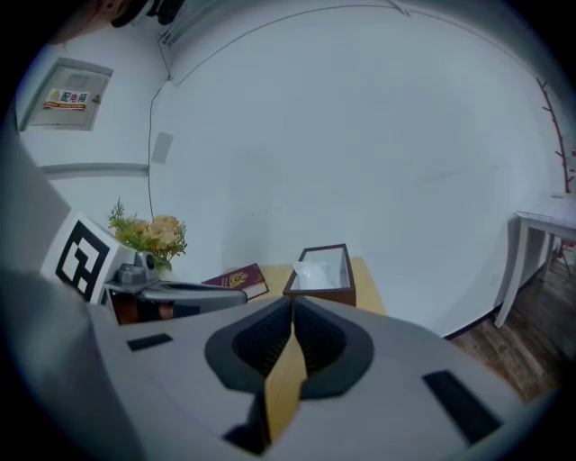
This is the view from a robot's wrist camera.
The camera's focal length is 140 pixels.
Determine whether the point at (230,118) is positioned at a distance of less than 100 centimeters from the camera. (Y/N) Y
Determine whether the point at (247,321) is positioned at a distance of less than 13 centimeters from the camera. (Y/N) Y
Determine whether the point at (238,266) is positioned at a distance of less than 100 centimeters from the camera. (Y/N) Y
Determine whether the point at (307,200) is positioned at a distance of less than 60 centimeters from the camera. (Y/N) Y
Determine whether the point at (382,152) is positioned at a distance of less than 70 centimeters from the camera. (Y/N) Y
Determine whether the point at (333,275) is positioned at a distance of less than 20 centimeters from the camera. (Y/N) N
